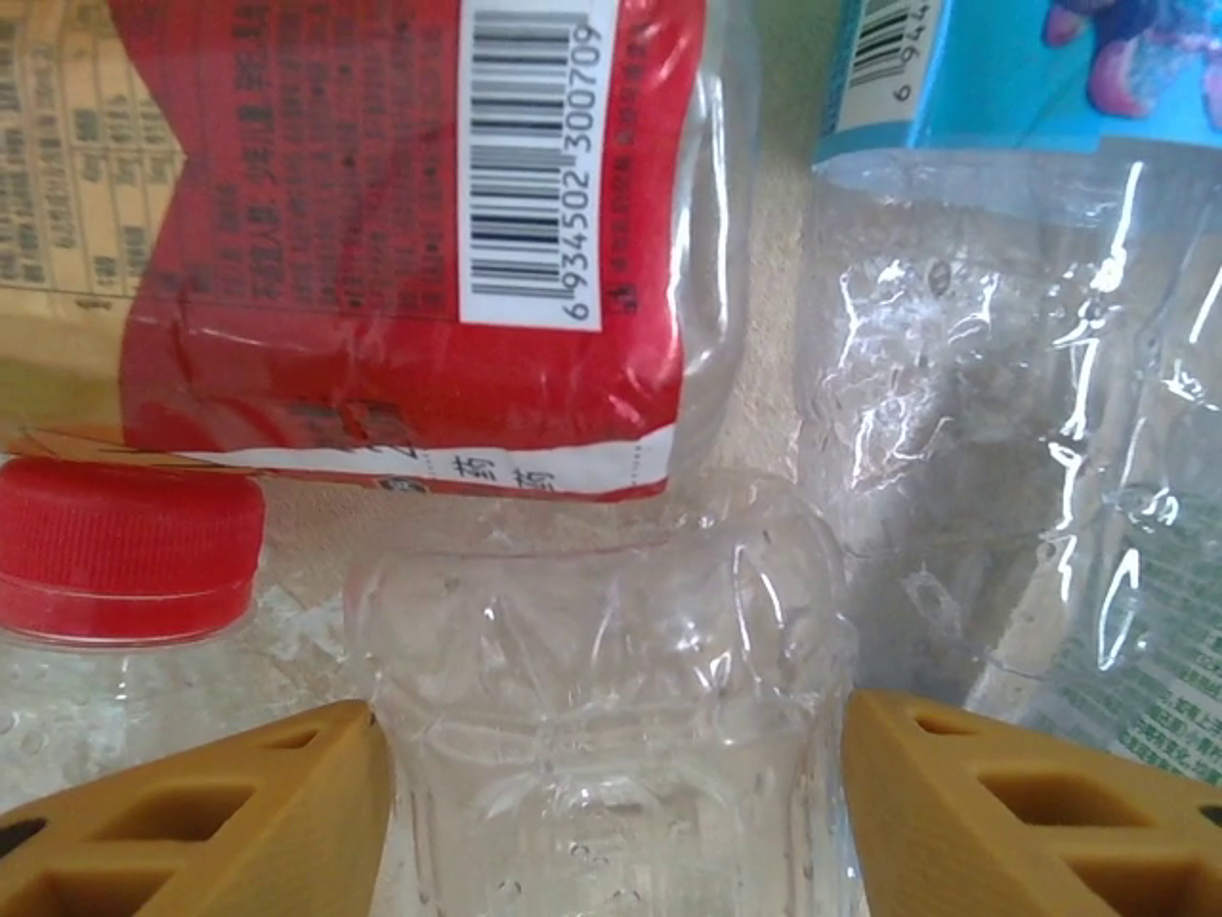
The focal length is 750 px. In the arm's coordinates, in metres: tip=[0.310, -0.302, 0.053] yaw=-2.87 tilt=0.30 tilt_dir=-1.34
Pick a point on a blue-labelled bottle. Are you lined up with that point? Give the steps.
Blue-labelled bottle: at (993, 77)
Where the gripper would land: (607, 626)
Offset right in the picture ≈ 0.036 m
Offset up in the picture ≈ 0.072 m
Picture right, in the arm's axes = (cos(yaw), sin(yaw)) = (cos(-2.87), sin(-2.87)) = (-0.963, -0.268)
Picture up, in the arm's axes = (-sin(yaw), cos(yaw)) = (0.268, -0.963)
Move = offset right * picture right + offset up * picture up = 0.036 * (-0.963, -0.268) + 0.072 * (0.268, -0.963) = (-0.015, -0.079) m
Goal = tip + move = (0.310, -0.302) + (-0.015, -0.079) = (0.295, -0.381) m
Distance to move = sqrt((-0.015)^2 + (-0.079)^2) = 0.080 m
Lined up (within 0.02 m)? 0.080 >= 0.02, so no
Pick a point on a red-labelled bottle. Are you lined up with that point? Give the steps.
Red-labelled bottle: at (380, 230)
Where the gripper would land: (607, 626)
Offset right in the picture ≈ -0.019 m
Offset up in the picture ≈ 0.056 m
Picture right, in the arm's axes = (cos(yaw), sin(yaw)) = (cos(-2.87), sin(-2.87)) = (-0.963, -0.268)
Picture up, in the arm's axes = (-sin(yaw), cos(yaw)) = (0.268, -0.963)
Move = offset right * picture right + offset up * picture up = -0.019 * (-0.963, -0.268) + 0.056 * (0.268, -0.963) = (0.033, -0.049) m
Goal = tip + move = (0.310, -0.302) + (0.033, -0.049) = (0.343, -0.351) m
Distance to move = sqrt(0.033^2 + (-0.049)^2) = 0.059 m
Lined up (within 0.02 m)? 0.059 >= 0.02, so no
